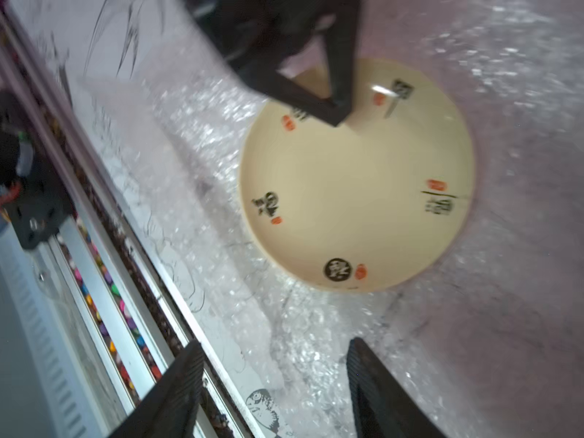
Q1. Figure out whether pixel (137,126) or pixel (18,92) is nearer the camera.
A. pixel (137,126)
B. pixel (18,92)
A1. A

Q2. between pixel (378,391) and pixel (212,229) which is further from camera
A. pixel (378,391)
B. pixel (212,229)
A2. B

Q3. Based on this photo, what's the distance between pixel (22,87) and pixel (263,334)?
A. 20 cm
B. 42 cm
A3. B

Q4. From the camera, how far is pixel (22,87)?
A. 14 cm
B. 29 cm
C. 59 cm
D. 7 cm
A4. B

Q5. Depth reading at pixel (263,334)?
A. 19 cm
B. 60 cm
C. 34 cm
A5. A

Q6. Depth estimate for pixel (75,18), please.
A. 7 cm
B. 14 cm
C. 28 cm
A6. C

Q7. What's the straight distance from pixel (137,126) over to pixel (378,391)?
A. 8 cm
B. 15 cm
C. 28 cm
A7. C

